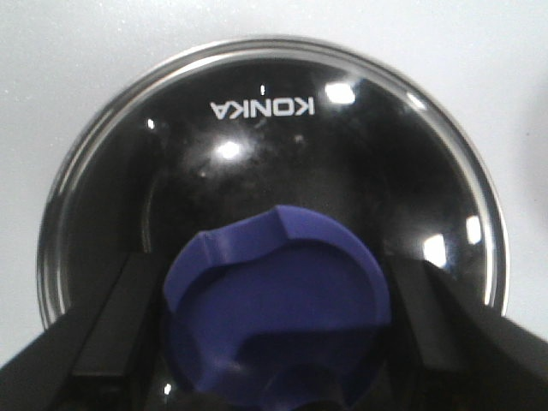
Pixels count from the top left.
**Question:** At what distance from the camera does point (44, 60) appear? [cm]
**Answer:** Roughly 24.4 centimetres.

**Question:** Say which is more distant from the camera: point (86, 230) or point (475, 139).
**Answer:** Point (475, 139) is further.

**Question:** Point (444, 172) is it farther from camera than point (457, 14)? Return a boolean.
**Answer:** false

